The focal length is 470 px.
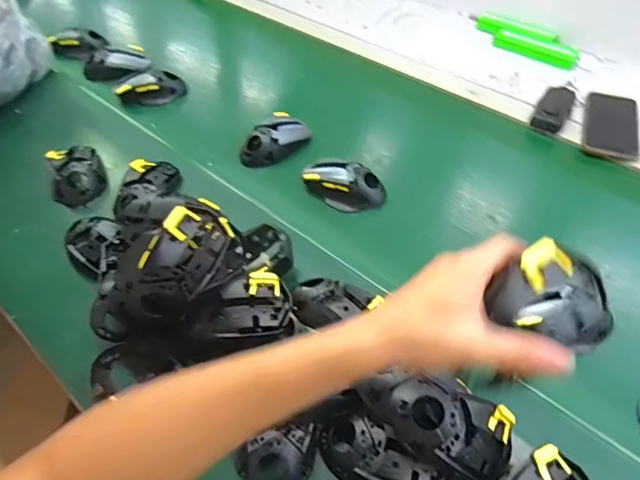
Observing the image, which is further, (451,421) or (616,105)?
(616,105)

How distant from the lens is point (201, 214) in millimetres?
470

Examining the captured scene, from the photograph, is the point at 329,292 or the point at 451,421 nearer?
the point at 451,421

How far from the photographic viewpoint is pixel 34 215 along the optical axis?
96.9 cm

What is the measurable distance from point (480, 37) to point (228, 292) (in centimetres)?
73.6

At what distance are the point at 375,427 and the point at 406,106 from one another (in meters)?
1.283

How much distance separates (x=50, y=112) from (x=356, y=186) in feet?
1.750

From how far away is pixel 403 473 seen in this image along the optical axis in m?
0.396

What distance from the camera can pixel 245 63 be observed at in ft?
4.069

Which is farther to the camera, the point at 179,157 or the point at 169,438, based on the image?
the point at 179,157

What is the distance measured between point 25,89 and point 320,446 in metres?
0.779

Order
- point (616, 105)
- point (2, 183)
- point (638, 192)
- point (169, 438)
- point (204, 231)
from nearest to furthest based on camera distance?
point (169, 438)
point (204, 231)
point (638, 192)
point (616, 105)
point (2, 183)

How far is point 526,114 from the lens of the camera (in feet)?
2.414

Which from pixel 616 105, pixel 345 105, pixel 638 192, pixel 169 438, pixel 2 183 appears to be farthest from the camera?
pixel 345 105

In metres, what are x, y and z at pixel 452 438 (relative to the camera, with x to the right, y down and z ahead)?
(0.106, 0.160, 0.375)

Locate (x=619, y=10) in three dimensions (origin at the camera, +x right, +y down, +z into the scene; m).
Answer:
(0.624, -0.479, 0.958)

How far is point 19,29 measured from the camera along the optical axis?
776 millimetres

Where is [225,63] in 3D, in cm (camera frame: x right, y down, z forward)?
(-23.9, -44.7, 121.2)

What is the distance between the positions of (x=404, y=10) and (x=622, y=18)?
1.490ft

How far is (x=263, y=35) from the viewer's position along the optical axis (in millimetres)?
1225

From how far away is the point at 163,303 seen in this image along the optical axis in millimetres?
440

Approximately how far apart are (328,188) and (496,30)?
521mm

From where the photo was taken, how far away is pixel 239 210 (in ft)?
2.189
